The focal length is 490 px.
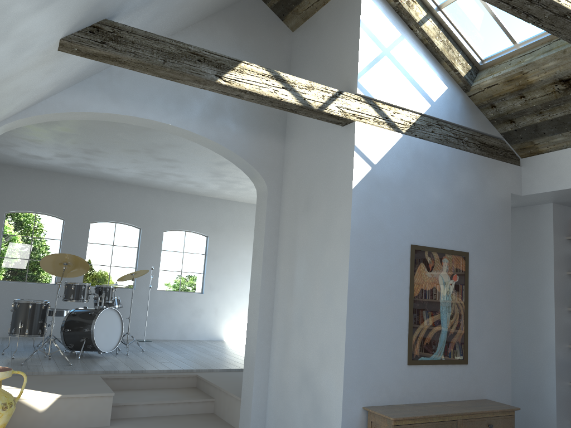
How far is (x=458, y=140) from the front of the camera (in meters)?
4.90

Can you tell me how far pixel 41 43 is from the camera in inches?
120

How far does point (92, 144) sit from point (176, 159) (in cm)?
120

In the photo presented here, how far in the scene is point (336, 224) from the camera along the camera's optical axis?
14.2ft

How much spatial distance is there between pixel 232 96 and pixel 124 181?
6.12m

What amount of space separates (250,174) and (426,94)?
1967mm

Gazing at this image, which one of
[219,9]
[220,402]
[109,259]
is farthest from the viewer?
[109,259]

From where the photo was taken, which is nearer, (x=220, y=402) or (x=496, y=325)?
(x=496, y=325)

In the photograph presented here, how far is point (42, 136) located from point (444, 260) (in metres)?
5.44

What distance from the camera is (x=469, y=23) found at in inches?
184

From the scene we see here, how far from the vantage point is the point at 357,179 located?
13.8ft

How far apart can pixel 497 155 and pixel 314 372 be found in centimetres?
292

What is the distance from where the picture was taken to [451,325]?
15.0ft

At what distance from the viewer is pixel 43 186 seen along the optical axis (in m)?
8.88

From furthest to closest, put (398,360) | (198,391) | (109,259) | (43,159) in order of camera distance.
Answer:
(109,259) → (43,159) → (198,391) → (398,360)

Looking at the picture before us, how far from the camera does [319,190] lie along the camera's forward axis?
4644mm

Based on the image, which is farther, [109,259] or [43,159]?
[109,259]

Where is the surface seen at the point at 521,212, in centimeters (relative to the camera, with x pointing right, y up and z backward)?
(279, 2, -585)

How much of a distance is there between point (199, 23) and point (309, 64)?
1194mm

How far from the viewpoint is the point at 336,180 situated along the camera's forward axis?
4.41 meters

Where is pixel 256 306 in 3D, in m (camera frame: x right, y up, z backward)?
(-0.30, -0.95, -5.09)

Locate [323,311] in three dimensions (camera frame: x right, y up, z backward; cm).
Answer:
(33, -85, -432)

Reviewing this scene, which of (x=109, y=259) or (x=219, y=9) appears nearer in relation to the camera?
(x=219, y=9)
